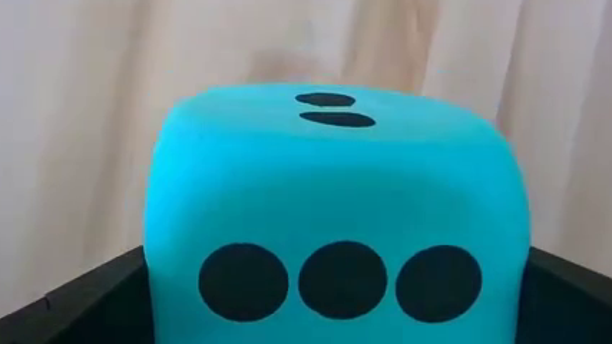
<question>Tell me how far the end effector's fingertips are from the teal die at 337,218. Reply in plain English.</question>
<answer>Straight-line range from the fingertips to the teal die at 337,218: 1.1 inches.</answer>
